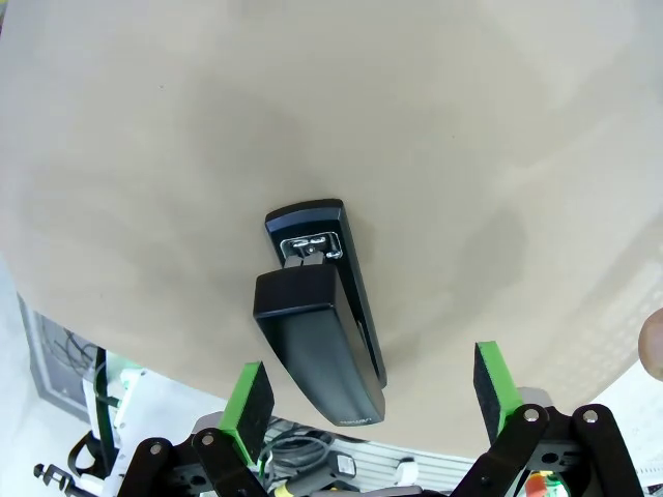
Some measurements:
### Is the distance from the camera to the stapler @ (322,310) greater than the distance to pixel (105,372)? Reply YES or NO.
NO

### How far from the camera would you say pixel (442,143) is in m?
0.135 m

### depth check: pixel (445,417) beyond pixel (561,71)? Reply YES or NO.
YES

### Depth of pixel (176,355) from the viewer in m?
0.214 m

